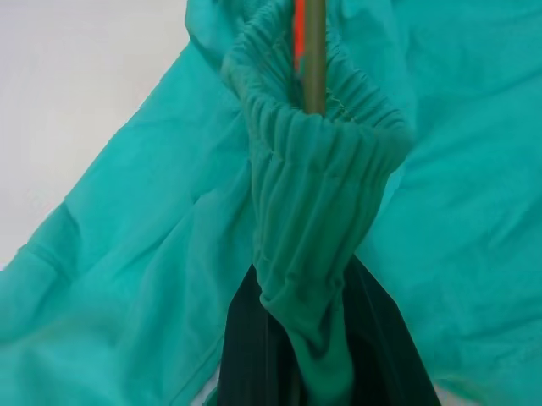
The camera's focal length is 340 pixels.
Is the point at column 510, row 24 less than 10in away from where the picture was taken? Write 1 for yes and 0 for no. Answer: 1
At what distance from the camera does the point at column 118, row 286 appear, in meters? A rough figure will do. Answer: approximately 0.15m
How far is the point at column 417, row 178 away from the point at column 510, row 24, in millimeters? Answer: approximately 84mm
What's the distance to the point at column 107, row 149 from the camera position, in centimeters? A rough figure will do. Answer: approximately 16cm
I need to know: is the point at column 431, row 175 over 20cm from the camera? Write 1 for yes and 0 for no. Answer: 0
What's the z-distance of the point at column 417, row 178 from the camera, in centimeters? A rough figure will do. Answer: approximately 14cm
